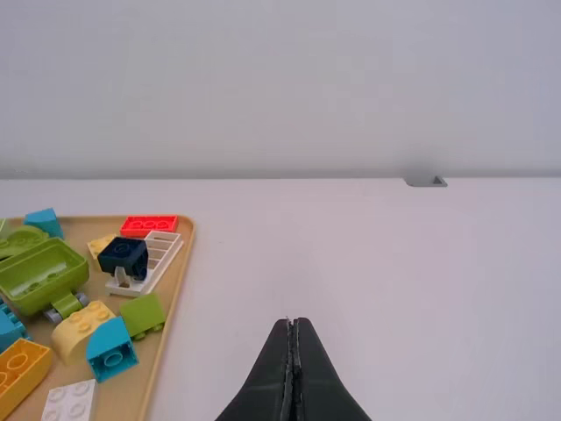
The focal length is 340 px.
A gripper starting at the camera moves straight at a fixed speed. Which of the yellow block at pixel x=26, y=361 or the red block at pixel x=138, y=225 takes less time to reach? Answer in JSON. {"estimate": "the yellow block"}
To protect a centred gripper from the yellow block at pixel x=26, y=361, on which side should a bumper pad go, right or left? Answer in JSON. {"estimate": "left"}
Which side, right or left, should the arm veer to deliberately nudge the yellow block at pixel x=26, y=361? Answer in JSON. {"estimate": "left"}
To drop the red block at pixel x=138, y=225 out of the shot soonest, which way should the camera pan, left or right? Answer in JSON. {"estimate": "right"}
